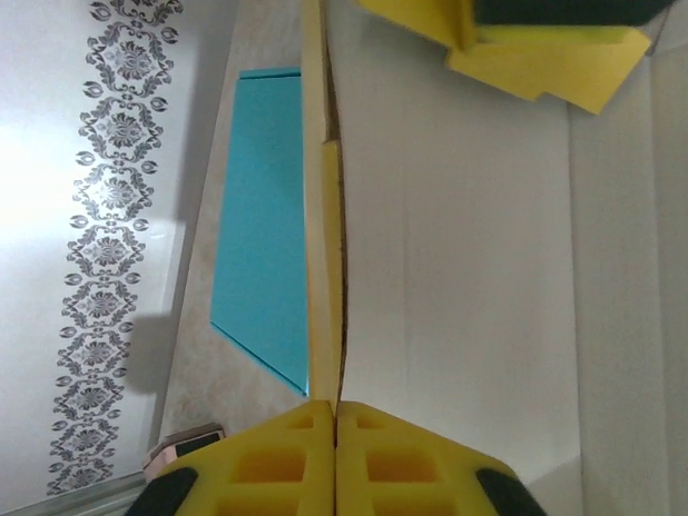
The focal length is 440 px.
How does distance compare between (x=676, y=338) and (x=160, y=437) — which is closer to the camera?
(x=676, y=338)

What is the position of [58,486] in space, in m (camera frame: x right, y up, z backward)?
(-0.336, -0.269, -0.497)

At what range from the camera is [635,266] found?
164 millimetres

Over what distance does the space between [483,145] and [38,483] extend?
58.9 centimetres

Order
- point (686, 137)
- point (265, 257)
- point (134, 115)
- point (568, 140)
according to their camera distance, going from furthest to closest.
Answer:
point (134, 115)
point (265, 257)
point (568, 140)
point (686, 137)

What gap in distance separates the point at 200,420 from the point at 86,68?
0.339m

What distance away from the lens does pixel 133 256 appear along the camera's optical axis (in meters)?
0.442

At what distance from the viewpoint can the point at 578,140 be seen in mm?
176

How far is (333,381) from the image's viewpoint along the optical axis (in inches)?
3.46

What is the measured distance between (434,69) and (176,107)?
1.080ft

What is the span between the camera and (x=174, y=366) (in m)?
0.480

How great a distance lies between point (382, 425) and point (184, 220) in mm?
427

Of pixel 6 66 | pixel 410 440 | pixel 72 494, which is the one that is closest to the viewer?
pixel 410 440

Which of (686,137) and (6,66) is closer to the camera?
(686,137)

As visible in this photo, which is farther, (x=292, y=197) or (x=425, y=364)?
(x=292, y=197)

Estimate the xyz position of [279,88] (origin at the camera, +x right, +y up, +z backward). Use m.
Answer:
(-0.042, 0.110, -0.284)

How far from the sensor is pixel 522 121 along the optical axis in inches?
6.69

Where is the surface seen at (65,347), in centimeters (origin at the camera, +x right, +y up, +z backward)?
(-28.6, -9.2, -43.6)

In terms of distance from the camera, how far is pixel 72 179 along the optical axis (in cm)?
38.0

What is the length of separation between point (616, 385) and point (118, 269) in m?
0.431

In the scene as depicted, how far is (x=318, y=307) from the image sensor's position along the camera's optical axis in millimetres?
92

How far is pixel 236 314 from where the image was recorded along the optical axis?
326mm

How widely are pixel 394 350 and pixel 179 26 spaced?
14.53 inches
